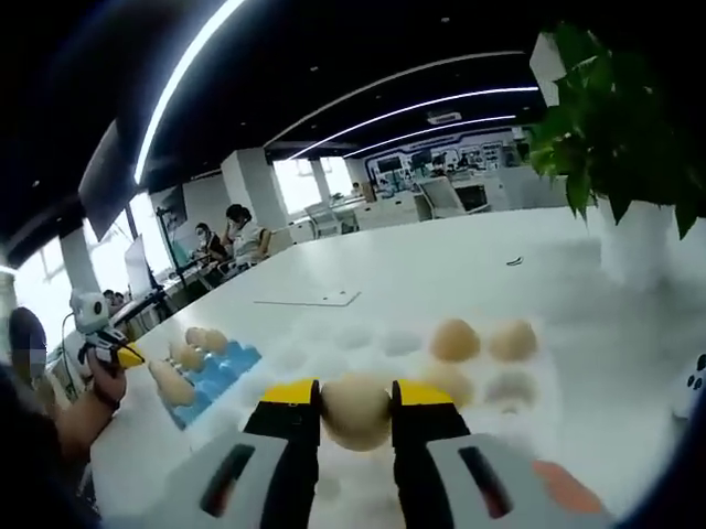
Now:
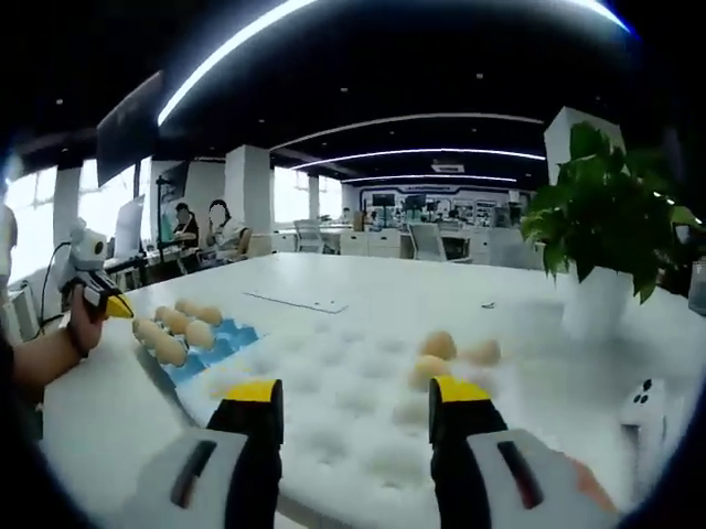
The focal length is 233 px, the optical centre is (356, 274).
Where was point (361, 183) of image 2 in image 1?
[363, 154]
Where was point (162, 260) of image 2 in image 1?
[185, 284]
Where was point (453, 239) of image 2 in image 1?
[468, 188]
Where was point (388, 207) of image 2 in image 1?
[397, 170]
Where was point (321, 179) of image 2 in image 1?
[323, 160]
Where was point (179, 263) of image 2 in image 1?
[203, 282]
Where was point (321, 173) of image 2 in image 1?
[321, 155]
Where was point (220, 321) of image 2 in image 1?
[224, 346]
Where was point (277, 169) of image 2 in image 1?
[276, 163]
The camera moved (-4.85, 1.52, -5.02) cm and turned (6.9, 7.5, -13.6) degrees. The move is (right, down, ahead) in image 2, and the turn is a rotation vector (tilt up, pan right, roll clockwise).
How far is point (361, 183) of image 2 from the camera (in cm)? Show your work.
Same point in image 1: (363, 154)
Lens distortion: too large to triangulate
Estimated depth ≈ 569.7 cm
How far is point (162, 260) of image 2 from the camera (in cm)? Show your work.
Same point in image 1: (185, 284)
Lens distortion: too large to triangulate
Estimated depth ≈ 154.8 cm
